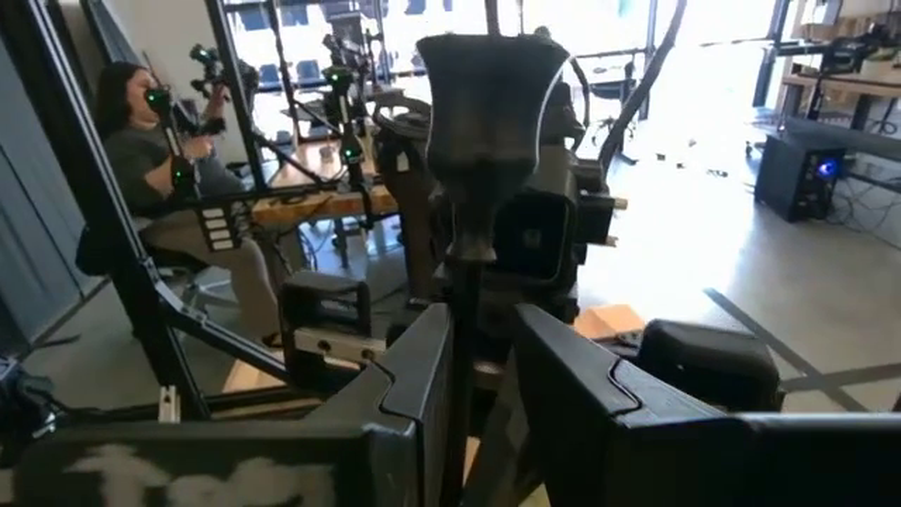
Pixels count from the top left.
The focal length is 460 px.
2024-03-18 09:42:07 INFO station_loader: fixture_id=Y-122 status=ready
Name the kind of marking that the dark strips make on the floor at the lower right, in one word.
Lines
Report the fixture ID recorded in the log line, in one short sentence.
The fixture ID is Y-122.
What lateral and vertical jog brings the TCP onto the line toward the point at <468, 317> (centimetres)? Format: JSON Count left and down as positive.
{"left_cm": 0.6, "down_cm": -0.2}
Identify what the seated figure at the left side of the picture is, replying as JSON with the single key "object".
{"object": "person"}
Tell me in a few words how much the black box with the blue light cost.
Can't tell from the photo
